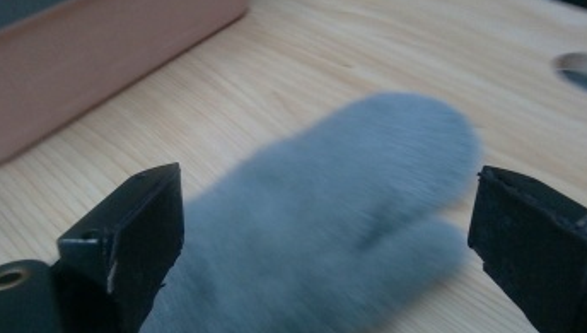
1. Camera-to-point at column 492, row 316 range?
16.6 cm
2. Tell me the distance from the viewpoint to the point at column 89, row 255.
6.1 cm
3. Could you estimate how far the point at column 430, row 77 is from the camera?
26.8 cm
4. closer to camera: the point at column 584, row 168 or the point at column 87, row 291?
The point at column 87, row 291
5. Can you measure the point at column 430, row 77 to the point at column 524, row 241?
21.4 cm
